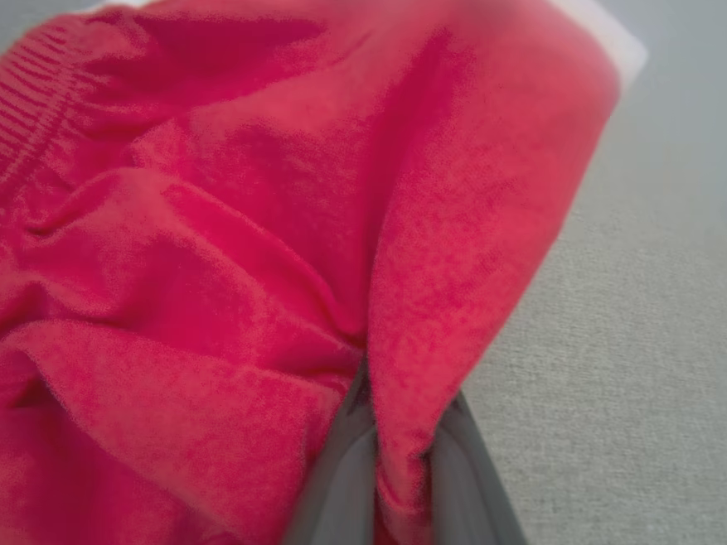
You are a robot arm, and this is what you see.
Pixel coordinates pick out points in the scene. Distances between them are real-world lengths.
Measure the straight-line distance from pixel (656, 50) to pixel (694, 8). 2.0 inches
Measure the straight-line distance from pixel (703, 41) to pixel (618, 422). 22.0 inches
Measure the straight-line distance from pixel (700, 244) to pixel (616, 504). 6.9 inches
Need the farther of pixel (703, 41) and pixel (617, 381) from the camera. pixel (703, 41)
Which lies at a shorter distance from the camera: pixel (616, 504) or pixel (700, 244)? pixel (616, 504)
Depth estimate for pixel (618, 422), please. 5.4 inches
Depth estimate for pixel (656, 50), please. 19.0 inches
